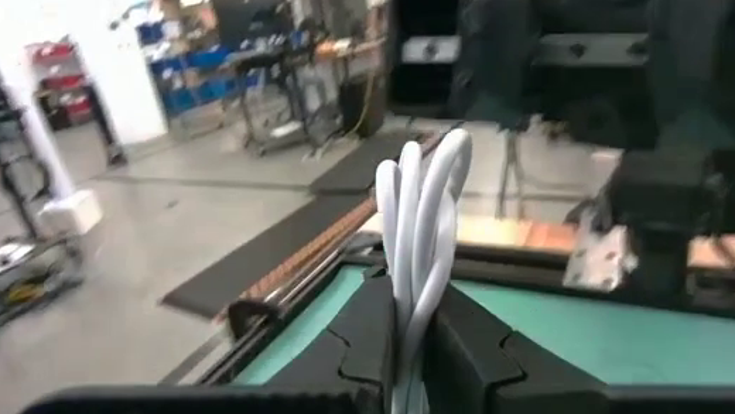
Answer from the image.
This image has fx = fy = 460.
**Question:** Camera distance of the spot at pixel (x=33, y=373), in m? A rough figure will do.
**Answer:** 1.96 m

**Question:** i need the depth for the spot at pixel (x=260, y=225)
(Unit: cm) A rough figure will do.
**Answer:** 299 cm

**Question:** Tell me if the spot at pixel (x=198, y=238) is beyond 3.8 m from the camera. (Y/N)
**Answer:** N

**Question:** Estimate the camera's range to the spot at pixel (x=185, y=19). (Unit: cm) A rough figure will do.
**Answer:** 520 cm

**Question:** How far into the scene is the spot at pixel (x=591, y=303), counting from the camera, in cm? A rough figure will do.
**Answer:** 45 cm

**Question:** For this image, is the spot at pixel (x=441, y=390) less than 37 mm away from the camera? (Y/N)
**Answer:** N

